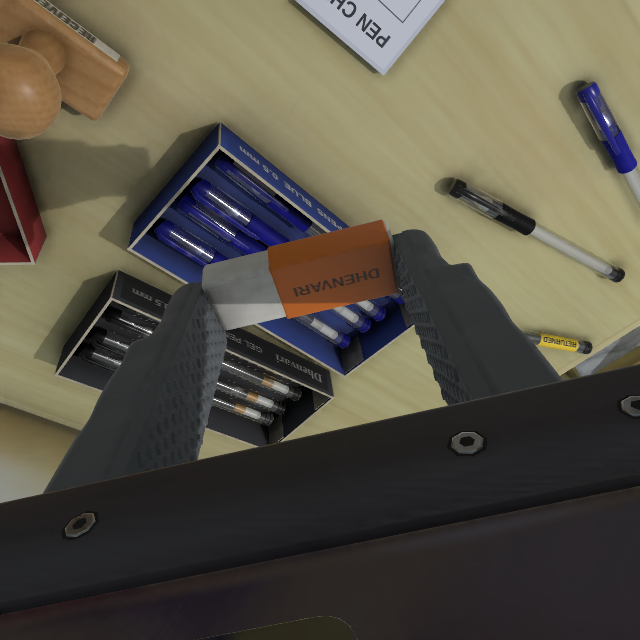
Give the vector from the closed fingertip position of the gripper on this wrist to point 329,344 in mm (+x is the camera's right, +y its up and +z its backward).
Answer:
(11, -27, -207)

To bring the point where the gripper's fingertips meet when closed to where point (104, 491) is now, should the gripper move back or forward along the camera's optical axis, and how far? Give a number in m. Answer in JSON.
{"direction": "back", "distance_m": 0.109}

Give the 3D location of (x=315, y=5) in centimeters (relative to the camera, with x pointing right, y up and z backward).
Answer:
(-0.2, 13.8, -24.3)

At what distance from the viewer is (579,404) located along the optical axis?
69 mm

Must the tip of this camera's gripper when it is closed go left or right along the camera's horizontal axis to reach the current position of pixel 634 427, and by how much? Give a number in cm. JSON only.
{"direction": "right", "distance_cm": 4.1}

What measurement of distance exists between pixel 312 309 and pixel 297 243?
23 millimetres

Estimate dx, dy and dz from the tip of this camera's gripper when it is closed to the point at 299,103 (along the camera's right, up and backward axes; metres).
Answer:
(-0.006, 0.098, -0.091)

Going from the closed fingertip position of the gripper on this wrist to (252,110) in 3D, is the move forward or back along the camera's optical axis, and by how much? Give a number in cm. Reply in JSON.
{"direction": "forward", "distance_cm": 9.1}

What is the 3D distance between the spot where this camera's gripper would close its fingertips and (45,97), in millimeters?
115

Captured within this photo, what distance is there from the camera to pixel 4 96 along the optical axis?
18.7 cm

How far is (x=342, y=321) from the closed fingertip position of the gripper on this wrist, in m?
0.196

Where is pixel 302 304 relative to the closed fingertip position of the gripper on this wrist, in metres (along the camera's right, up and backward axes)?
(-0.001, -0.005, 0.003)

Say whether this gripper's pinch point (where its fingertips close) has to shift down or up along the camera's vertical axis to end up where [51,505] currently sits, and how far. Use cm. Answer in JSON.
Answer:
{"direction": "down", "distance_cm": 3.6}

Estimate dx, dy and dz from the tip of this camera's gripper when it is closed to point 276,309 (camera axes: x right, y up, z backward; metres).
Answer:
(-0.010, -0.007, 0.002)

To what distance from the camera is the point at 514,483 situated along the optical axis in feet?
0.198

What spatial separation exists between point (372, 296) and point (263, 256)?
0.038m

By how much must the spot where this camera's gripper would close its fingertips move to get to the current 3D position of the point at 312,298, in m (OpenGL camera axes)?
(0.002, -0.003, 0.004)

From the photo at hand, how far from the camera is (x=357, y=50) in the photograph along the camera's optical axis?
0.845ft

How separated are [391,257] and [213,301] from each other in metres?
0.058

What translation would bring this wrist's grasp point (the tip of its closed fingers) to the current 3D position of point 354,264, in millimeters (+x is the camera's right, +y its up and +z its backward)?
(15, 7, 12)
